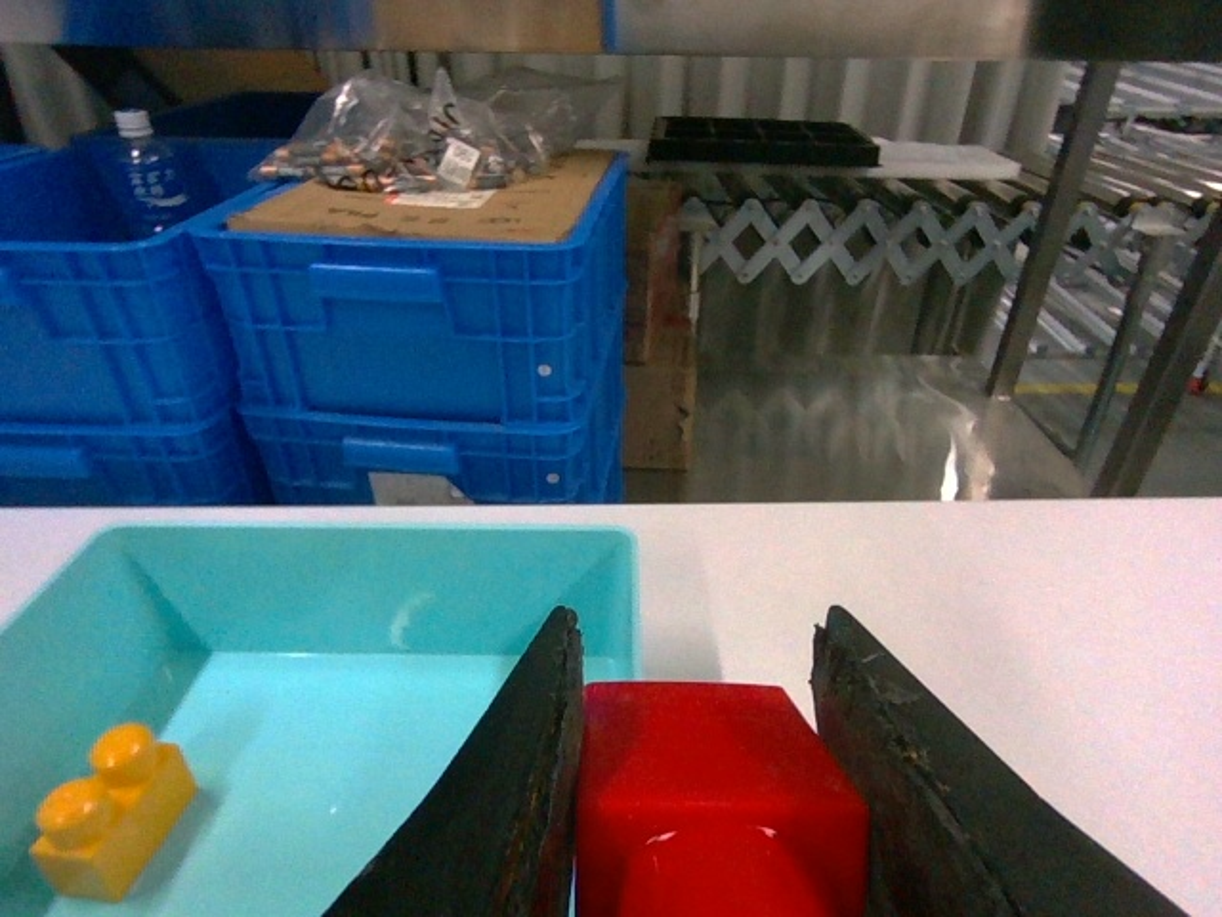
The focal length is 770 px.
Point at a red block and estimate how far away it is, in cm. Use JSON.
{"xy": [718, 810], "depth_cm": 7.8}
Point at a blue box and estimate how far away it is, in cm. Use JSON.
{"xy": [319, 663], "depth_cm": 48.6}
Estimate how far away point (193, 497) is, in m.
0.695
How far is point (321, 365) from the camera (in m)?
0.658
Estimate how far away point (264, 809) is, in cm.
40.2
